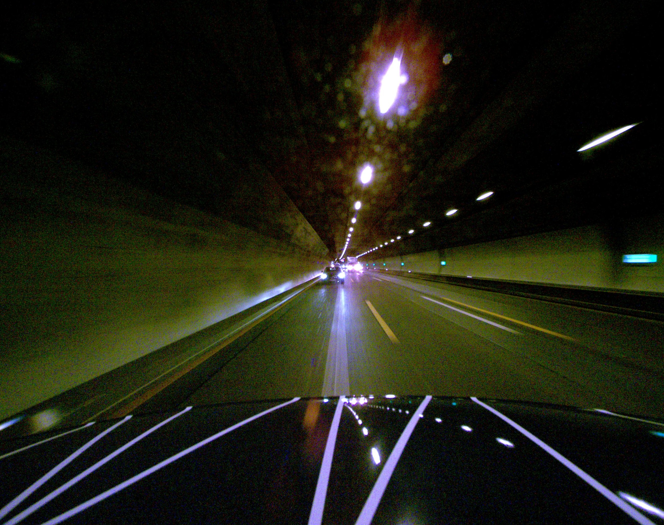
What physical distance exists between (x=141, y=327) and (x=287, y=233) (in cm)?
1172

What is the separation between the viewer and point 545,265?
47.8 ft

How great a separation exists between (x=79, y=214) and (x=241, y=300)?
18.3 feet

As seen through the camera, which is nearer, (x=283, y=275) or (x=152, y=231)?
(x=152, y=231)

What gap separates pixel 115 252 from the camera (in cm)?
444

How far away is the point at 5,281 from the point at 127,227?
1801mm

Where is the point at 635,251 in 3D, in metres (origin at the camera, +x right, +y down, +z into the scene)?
(12.45, -0.44, 9.92)

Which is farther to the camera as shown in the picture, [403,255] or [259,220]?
[403,255]

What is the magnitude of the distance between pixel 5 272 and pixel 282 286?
1202cm

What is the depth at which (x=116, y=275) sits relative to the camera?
4.41 m

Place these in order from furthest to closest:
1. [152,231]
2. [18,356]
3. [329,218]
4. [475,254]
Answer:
[475,254], [329,218], [152,231], [18,356]

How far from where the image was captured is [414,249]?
1578 inches

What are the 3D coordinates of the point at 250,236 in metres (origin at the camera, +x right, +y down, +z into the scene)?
(-3.21, -1.03, 10.38)

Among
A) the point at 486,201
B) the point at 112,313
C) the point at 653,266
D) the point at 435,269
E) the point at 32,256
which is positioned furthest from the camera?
the point at 435,269

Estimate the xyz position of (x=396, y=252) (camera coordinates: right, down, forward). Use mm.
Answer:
(13629, -1966, 52634)

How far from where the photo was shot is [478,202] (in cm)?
1439

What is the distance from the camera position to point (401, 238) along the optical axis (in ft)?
115

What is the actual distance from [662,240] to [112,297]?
54.7 ft

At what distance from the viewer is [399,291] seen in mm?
14462

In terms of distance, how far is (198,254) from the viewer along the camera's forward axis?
6.84 m

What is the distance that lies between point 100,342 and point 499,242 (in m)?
22.0

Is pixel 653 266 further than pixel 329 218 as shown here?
No

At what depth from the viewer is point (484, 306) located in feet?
29.6
